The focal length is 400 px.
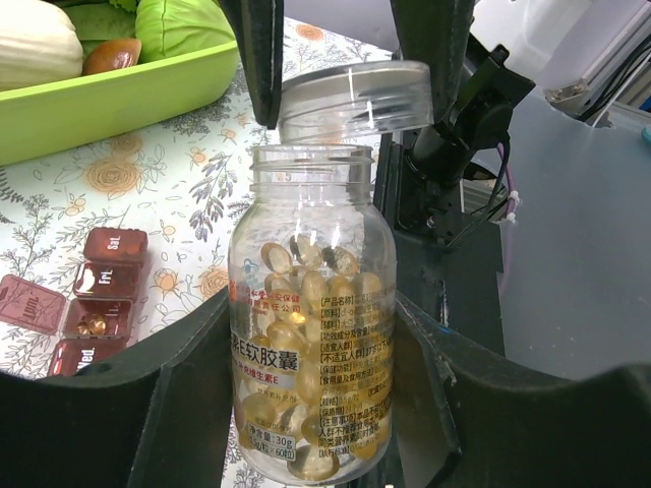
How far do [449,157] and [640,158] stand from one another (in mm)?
392

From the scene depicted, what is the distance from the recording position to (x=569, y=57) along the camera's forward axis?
1.941 feet

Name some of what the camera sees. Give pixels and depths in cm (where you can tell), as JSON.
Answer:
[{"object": "clear jar", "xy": [310, 305]}, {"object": "yellowish pills", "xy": [295, 346], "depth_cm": 9.9}, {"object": "dark-red containers", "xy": [97, 305], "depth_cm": 26.1}]

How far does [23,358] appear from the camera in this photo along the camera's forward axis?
25.1 centimetres

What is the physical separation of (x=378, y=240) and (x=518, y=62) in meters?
0.28

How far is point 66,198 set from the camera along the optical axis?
0.32 meters

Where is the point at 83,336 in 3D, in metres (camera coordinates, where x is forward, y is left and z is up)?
(0.245, 0.145, -0.055)

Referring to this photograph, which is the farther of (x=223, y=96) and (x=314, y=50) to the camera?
(x=314, y=50)

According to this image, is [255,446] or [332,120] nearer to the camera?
[332,120]

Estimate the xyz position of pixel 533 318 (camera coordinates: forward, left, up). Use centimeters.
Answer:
(36.7, -20.0, -6.6)

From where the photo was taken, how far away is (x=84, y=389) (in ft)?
0.16

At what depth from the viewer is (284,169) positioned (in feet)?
0.32

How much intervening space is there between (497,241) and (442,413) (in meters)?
0.38

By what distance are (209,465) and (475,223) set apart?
357mm

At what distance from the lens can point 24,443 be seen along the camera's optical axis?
4.3cm

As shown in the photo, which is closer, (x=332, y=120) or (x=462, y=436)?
(x=462, y=436)

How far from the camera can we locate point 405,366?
0.11m

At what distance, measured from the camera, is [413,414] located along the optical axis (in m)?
0.10
